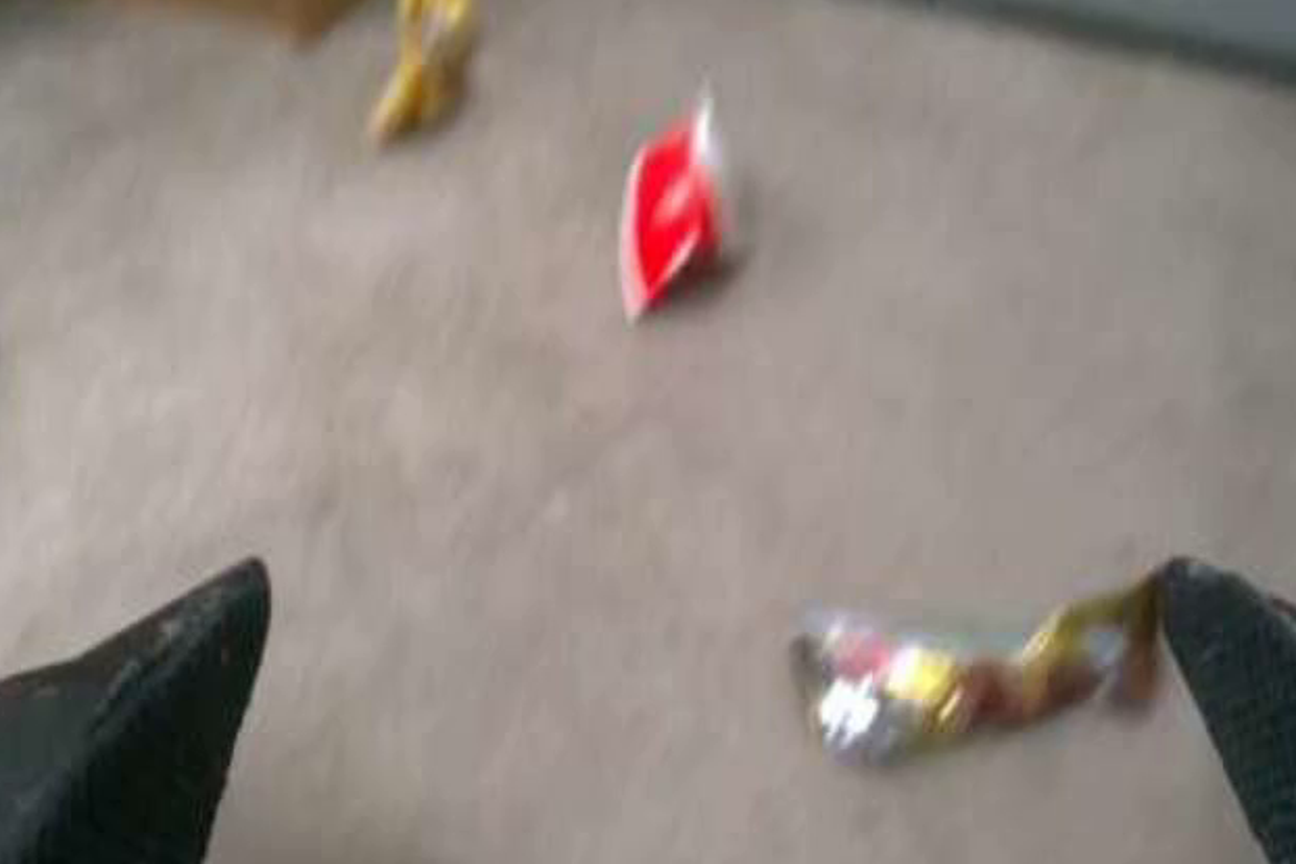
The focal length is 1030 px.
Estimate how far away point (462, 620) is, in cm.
57.3
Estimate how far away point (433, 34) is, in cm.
92.4
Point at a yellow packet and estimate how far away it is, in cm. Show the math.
Location: (426, 30)
Endpoints: (396, 37), (470, 53)
Span in pixels = sqrt((470 - 396)^2 + (53 - 37)^2) = 76 px
True span: about 6.7 cm
Depth = focal length * true span / span in pixels = 1030 * 6.7 / 76 = 90.8 cm
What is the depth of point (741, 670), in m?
0.552
